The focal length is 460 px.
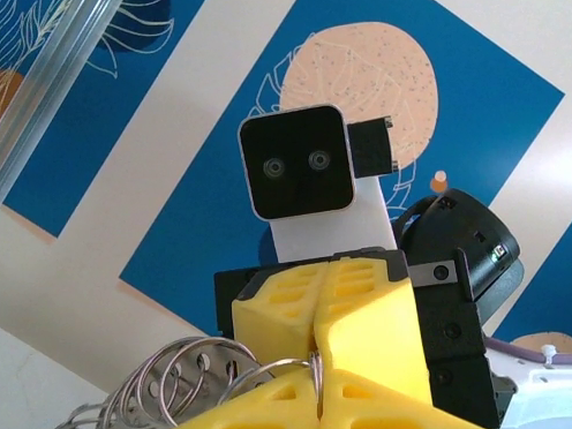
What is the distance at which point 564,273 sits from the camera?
26.76 inches

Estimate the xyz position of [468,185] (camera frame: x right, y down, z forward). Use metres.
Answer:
(0.280, -0.045, 0.678)

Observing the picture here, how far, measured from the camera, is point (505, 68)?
2.176 ft

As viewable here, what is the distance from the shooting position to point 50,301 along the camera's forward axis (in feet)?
2.378

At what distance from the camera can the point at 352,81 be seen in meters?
0.677

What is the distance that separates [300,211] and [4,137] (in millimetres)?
658

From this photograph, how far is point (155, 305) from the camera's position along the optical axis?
0.716 meters

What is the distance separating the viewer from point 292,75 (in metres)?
0.681

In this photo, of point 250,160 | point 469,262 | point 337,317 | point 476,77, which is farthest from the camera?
point 476,77

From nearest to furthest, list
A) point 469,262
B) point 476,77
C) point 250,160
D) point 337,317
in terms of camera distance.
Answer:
point 337,317 → point 250,160 → point 469,262 → point 476,77

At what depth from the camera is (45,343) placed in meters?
0.730

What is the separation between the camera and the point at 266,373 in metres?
0.104

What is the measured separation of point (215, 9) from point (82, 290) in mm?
471

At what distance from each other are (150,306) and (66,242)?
0.161 m

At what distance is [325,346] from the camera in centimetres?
9.4

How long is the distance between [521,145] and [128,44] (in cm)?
61.0

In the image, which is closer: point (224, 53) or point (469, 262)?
point (469, 262)

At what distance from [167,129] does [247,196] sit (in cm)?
15.5

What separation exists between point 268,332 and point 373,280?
3.3 centimetres

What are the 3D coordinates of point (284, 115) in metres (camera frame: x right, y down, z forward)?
(0.000, -0.038, 0.175)

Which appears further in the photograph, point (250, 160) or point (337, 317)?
point (250, 160)

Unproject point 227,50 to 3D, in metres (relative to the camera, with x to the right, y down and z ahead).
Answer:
(-0.085, -0.243, 0.683)

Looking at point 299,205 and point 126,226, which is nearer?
point 299,205
